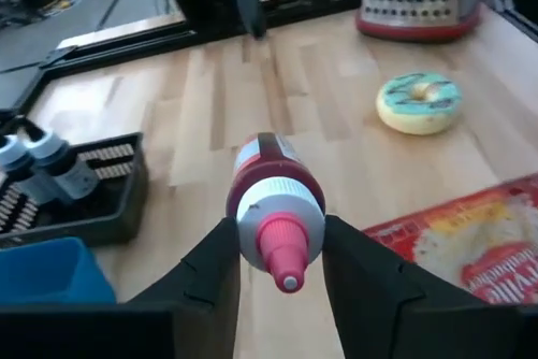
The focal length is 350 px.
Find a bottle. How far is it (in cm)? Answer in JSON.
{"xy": [59, 161], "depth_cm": 32.7}
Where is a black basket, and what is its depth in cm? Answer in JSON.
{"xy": [114, 226], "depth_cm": 30.5}
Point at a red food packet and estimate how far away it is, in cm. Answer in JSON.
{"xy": [500, 241], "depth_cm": 24.5}
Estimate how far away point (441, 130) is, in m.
0.344
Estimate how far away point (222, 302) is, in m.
0.067
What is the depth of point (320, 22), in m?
0.569
